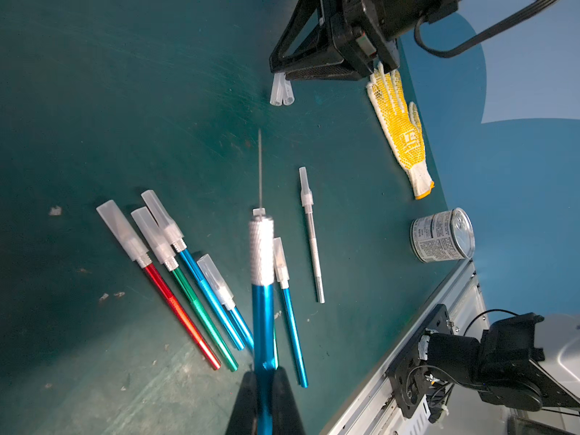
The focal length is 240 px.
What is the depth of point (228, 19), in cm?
24.3
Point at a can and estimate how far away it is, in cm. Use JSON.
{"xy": [442, 234], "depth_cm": 36.6}
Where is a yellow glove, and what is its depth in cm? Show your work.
Position in the image: (401, 125)
Opposite edges: (378, 68), (430, 190)
Span in the image = sqrt((430 - 378)^2 + (190 - 68)^2) = 133 px
True span ≈ 21.7 cm
Distance = focal length * true span / span in the image = 240 * 21.7 / 133 = 39.2 cm
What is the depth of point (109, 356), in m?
0.156
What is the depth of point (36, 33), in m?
0.156
